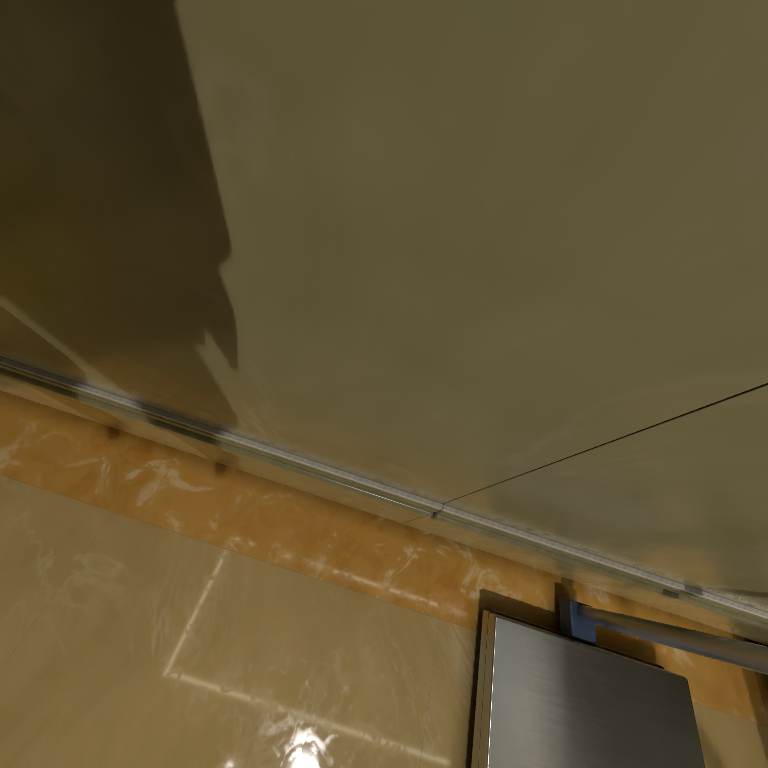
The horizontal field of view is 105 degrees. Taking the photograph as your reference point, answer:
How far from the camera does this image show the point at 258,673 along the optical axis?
57.5 cm

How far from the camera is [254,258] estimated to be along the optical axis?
0.511 feet

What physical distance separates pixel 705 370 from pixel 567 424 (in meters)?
0.08

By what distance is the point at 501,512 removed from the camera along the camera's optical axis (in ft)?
1.46

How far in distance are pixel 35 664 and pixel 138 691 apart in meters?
0.19

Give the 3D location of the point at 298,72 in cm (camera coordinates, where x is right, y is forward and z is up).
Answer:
(-2.6, 8.9, 9.5)

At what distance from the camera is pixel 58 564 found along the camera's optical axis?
0.60 metres

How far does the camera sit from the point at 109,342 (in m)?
0.31

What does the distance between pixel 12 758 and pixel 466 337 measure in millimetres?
974

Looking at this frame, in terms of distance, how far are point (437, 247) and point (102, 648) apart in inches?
35.70

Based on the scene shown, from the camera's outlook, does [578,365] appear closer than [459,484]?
Yes

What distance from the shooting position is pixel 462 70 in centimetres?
7.9

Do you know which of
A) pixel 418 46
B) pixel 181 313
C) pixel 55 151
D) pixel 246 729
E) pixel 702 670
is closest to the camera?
pixel 418 46

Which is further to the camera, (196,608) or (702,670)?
(702,670)

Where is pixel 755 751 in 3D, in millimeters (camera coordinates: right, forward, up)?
(840, 654, -831)

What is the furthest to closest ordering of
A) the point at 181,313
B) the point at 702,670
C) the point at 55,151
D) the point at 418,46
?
1. the point at 702,670
2. the point at 181,313
3. the point at 55,151
4. the point at 418,46

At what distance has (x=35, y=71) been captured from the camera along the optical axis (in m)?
0.11

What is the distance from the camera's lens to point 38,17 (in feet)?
0.31

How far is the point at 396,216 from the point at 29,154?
0.18m

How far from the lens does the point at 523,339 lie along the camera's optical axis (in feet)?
0.50

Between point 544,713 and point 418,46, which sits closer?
point 418,46

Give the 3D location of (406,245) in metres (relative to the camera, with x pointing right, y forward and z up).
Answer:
(0.010, 0.126, 0.060)

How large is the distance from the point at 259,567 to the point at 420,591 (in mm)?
380
